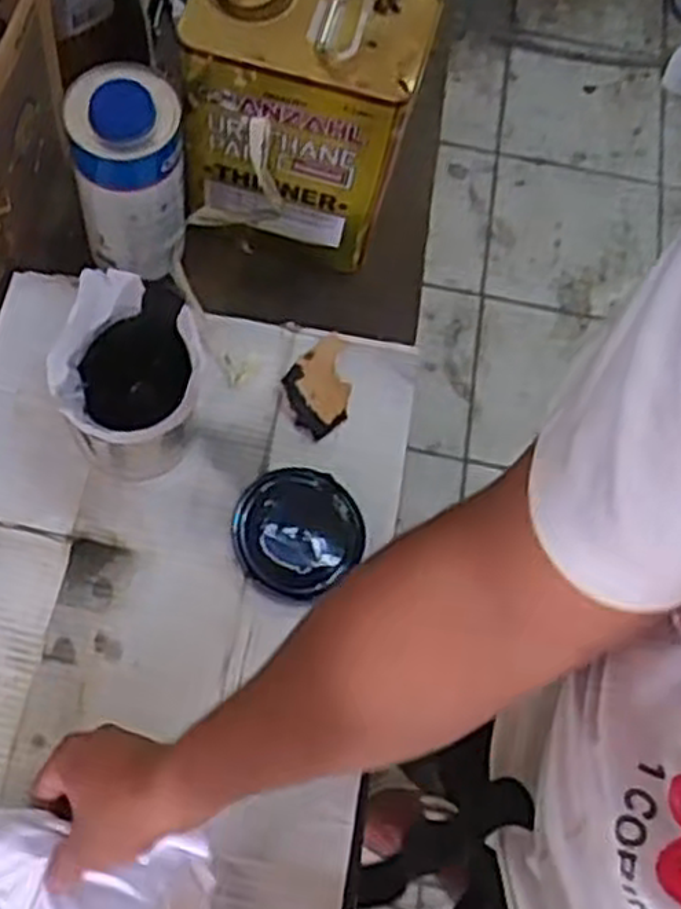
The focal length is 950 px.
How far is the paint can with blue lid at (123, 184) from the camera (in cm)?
74.9
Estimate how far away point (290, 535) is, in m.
0.739
